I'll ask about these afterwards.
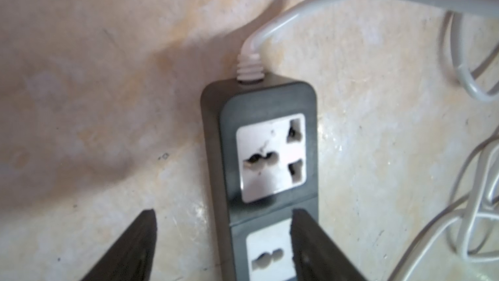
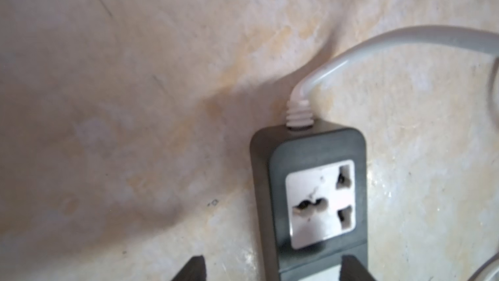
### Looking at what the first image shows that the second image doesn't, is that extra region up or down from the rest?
Down

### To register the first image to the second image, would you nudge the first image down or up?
Down

